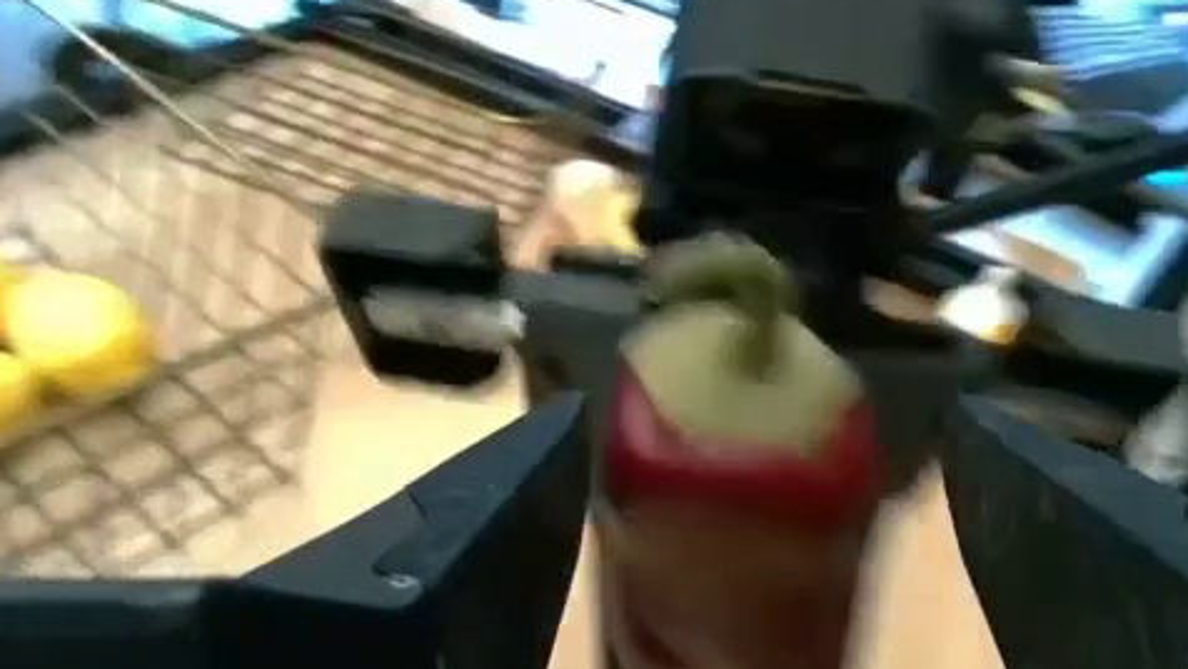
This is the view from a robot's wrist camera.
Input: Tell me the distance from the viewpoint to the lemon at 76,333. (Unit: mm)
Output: 347 mm
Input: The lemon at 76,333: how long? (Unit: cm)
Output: 6.7 cm
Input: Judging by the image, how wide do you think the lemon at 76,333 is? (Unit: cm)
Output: 4.8 cm
